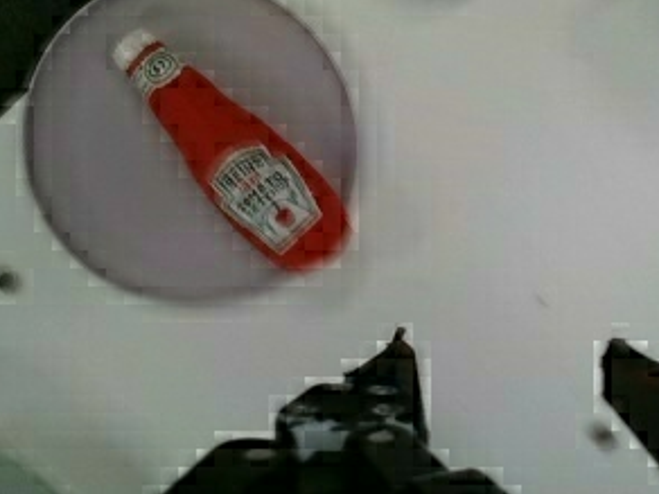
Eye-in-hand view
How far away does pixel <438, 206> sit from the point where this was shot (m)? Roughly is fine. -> 0.51 m.
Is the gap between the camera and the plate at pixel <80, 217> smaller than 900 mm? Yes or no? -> Yes.
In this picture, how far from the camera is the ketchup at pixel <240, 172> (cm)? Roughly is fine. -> 46 cm.
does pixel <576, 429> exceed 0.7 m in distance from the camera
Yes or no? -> No.
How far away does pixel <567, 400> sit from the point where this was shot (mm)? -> 511 mm.
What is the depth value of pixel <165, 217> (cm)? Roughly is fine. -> 50 cm.
